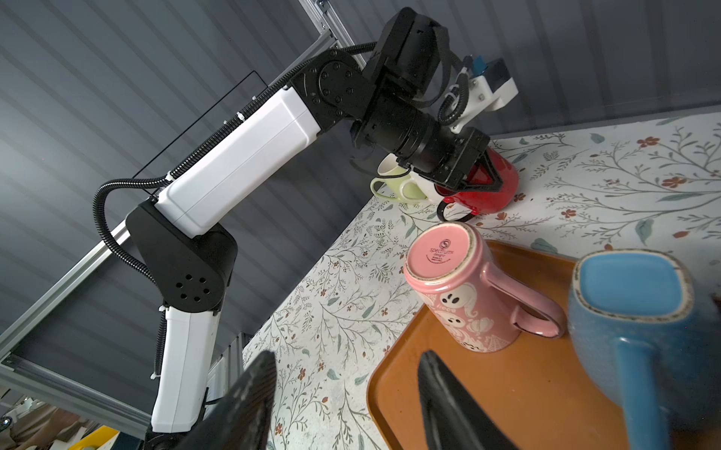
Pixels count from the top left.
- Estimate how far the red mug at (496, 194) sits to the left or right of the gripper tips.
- right: 0.220 metres
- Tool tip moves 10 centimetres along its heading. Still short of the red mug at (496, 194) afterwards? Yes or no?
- yes
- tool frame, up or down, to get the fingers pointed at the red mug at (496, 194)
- down
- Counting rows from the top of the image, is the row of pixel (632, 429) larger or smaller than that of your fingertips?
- larger
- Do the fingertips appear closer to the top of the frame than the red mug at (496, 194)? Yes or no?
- no
